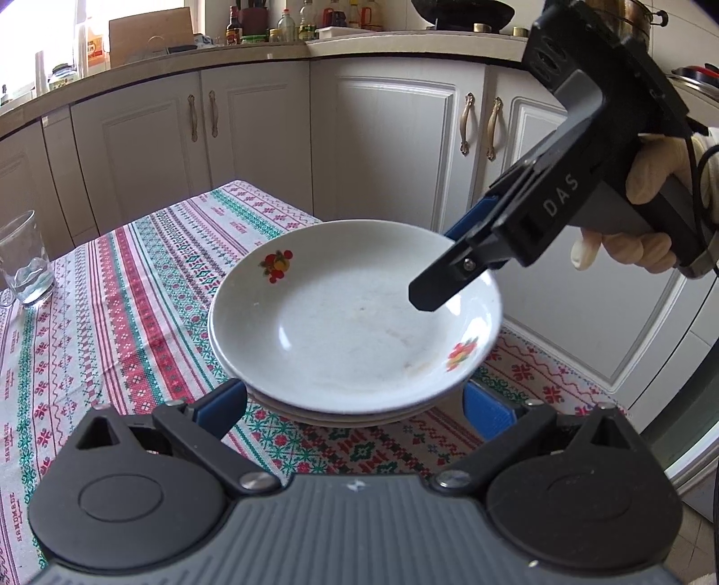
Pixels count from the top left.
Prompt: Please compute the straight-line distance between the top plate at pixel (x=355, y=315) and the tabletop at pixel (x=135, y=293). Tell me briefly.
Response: Roughly 22.6 centimeters.

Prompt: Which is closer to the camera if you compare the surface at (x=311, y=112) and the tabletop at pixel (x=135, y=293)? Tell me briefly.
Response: It's the tabletop at pixel (x=135, y=293).

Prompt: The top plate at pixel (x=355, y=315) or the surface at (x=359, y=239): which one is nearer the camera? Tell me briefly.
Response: The top plate at pixel (x=355, y=315) sits closer.

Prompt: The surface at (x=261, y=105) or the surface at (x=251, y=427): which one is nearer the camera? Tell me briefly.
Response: The surface at (x=251, y=427) sits closer.

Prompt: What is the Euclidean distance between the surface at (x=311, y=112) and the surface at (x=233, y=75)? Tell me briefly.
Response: Around 31.5 centimeters, point to point.

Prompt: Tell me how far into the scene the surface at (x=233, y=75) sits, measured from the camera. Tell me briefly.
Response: Close to 76.3 centimeters.

